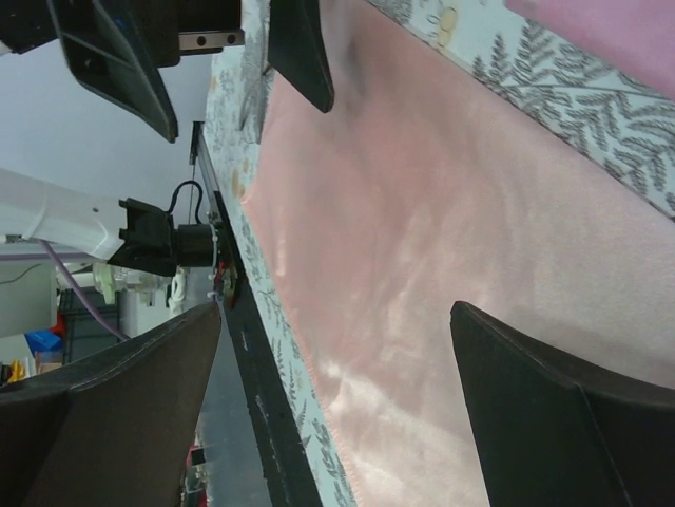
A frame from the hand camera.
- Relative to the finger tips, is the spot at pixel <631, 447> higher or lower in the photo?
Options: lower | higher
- lower
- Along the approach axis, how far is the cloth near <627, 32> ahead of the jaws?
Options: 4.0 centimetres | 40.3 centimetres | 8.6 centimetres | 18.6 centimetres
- 4.0 centimetres
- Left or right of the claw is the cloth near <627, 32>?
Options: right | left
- right
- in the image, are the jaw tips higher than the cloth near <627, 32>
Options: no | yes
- no
